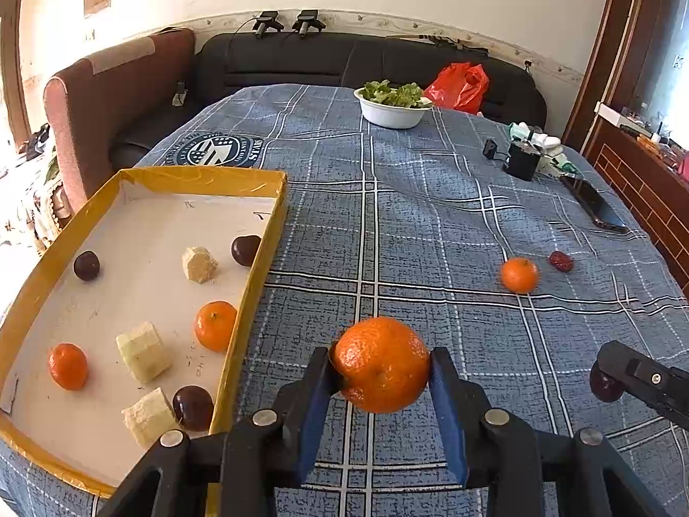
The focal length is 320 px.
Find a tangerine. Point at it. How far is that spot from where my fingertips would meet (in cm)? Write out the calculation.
Where the fingertips would meet: at (381, 355), depth ~ 13.1 cm
Tangerine: at (381, 360), depth ~ 10.6 cm
Forward = object depth - fingertip depth = 10.6 - 13.1 = -2.5 cm
Right of the fingertips ~ 0.0 cm
Down from the fingertips ~ -0.5 cm
Distance = sqrt(forward**2 + right**2 + down**2) = sqrt((-2.5)**2 + 0.0**2 + (-0.5)**2) = 2.5 cm
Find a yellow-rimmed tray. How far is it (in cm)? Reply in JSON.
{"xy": [144, 216], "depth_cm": 28.3}
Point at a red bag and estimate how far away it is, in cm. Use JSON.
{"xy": [459, 87], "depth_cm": 100.0}
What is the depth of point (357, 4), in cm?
124.0
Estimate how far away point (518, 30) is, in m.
1.293
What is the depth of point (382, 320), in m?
0.118
